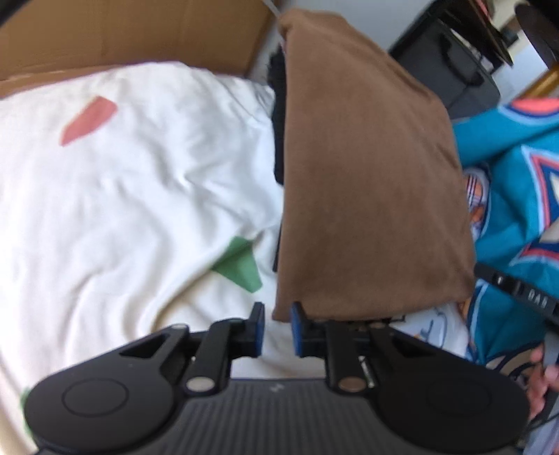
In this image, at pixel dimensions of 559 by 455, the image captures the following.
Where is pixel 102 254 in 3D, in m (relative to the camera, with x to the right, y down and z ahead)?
(-0.135, 0.007, 0.166)

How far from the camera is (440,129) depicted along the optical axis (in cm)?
27.1

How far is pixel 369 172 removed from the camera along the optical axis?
7.14 inches

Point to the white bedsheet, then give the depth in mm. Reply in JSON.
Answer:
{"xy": [122, 196], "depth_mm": 188}

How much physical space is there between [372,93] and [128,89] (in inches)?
10.65

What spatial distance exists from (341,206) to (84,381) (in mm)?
175

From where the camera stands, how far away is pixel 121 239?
6.94 inches

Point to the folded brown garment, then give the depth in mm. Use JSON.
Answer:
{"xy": [367, 182], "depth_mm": 181}

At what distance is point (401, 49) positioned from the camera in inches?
16.08

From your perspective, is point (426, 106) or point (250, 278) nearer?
point (250, 278)

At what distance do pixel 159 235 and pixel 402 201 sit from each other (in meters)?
0.201

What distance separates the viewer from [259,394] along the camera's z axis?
2.18 inches

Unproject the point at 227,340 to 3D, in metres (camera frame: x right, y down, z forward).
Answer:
(-0.018, 0.034, 0.085)

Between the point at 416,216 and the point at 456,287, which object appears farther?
the point at 456,287

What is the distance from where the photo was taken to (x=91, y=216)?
0.562 ft

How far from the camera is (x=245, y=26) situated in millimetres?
250

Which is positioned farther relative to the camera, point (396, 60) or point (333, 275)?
point (396, 60)

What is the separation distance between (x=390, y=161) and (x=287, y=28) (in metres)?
0.163

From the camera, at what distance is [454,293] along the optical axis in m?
0.245
